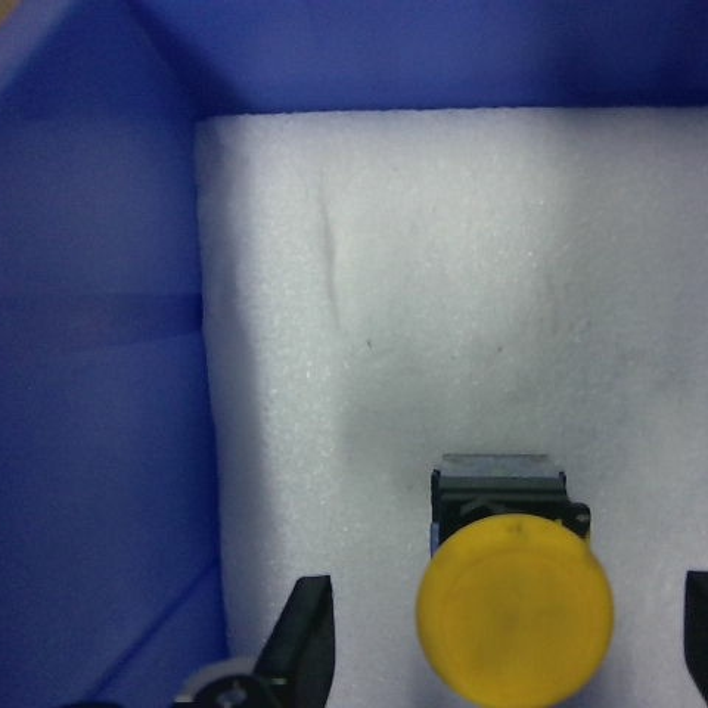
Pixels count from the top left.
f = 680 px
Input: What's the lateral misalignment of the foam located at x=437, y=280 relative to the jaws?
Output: 17 millimeters to the left
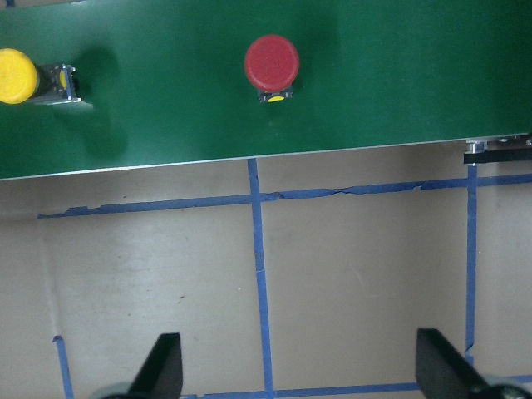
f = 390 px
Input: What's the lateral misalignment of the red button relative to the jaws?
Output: 9 millimeters to the left
